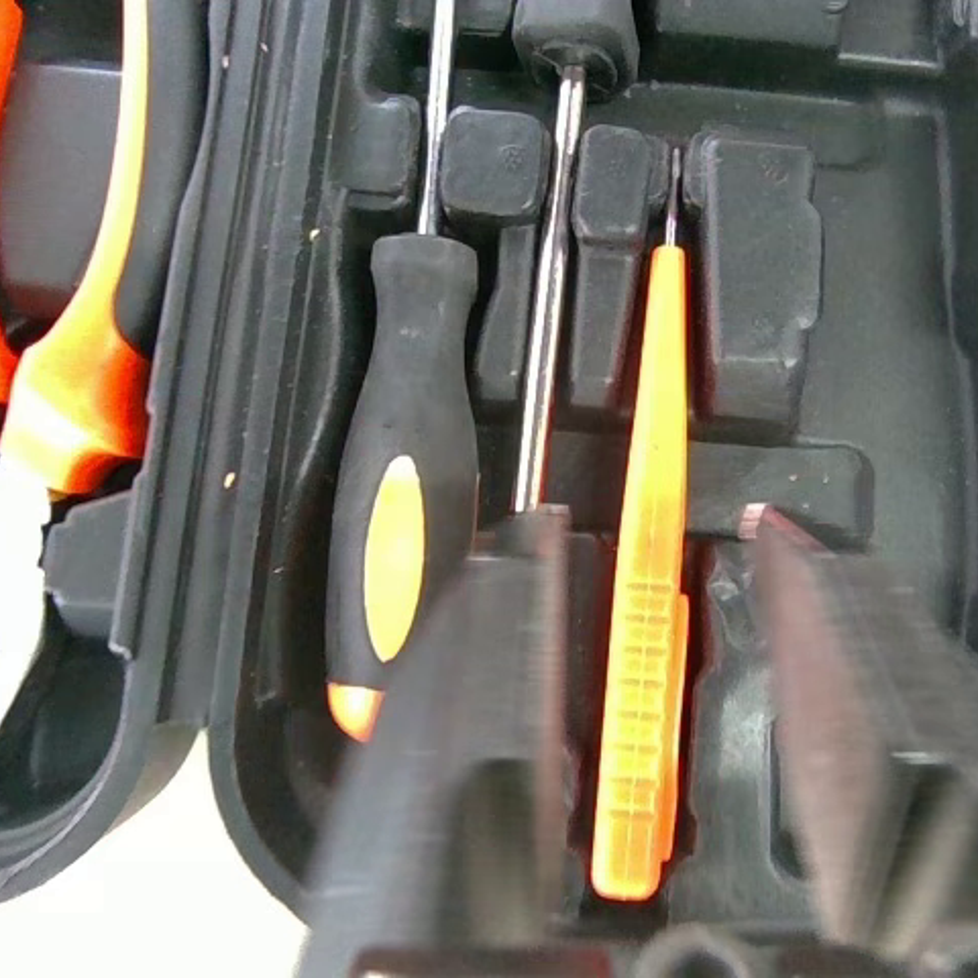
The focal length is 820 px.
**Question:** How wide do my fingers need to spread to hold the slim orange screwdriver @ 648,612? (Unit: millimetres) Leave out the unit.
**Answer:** 10

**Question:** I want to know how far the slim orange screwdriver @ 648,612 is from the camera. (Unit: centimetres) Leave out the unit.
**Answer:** 12.3

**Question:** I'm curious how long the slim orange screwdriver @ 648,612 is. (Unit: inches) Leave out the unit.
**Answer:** 4.1

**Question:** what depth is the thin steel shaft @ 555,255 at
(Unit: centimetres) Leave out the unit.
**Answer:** 13.9

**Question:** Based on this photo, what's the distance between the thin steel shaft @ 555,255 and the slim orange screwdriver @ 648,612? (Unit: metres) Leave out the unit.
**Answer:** 0.063

